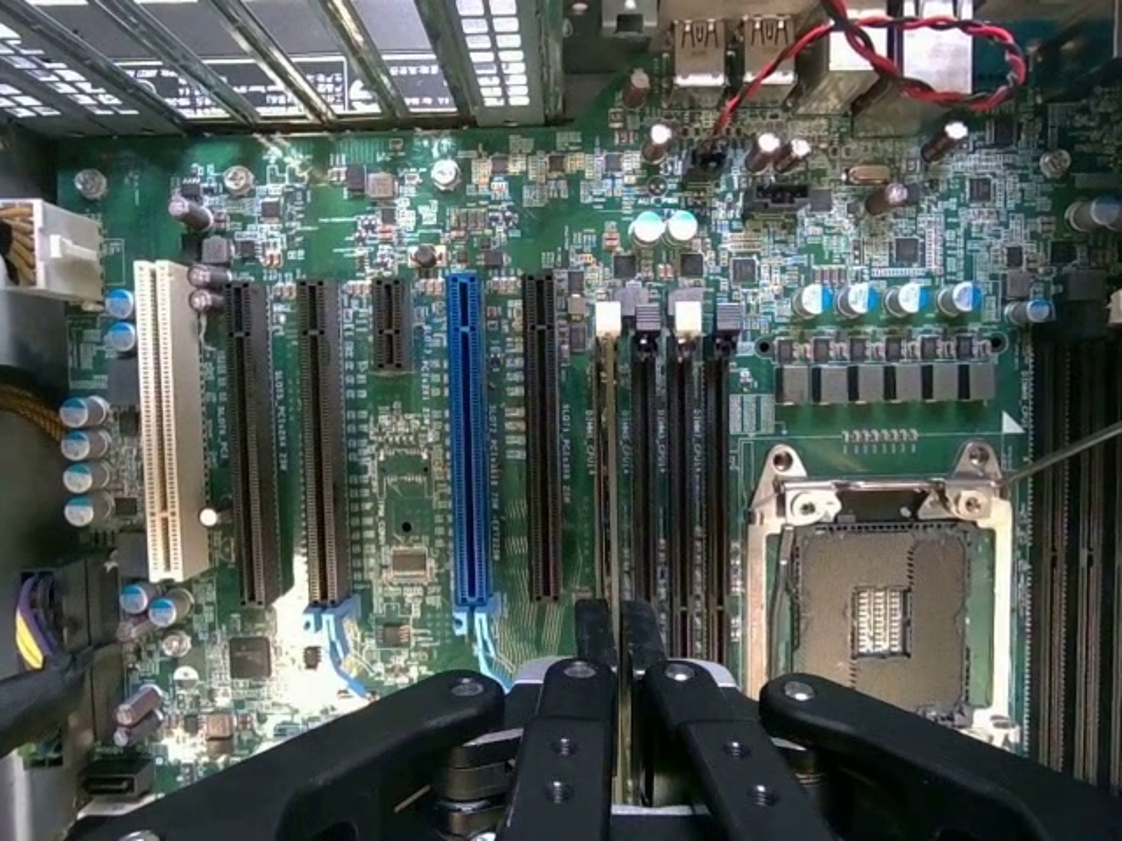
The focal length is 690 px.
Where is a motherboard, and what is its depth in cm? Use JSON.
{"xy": [442, 386], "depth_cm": 19.8}
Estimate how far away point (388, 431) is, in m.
0.20
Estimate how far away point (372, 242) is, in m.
0.20
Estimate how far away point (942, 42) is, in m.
0.16
